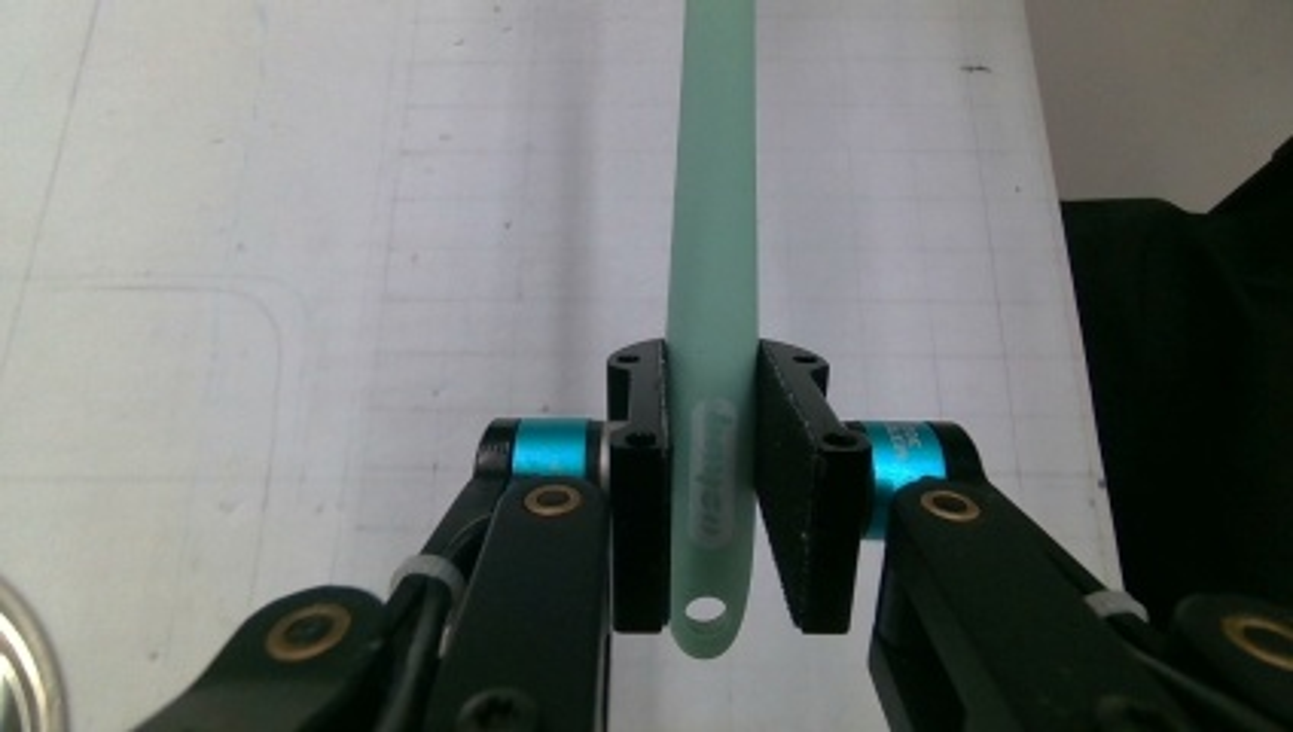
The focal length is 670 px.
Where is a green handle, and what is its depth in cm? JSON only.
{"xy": [712, 333], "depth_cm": 10.8}
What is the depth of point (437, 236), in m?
0.238
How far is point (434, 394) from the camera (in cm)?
22.4
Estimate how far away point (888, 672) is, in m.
0.072
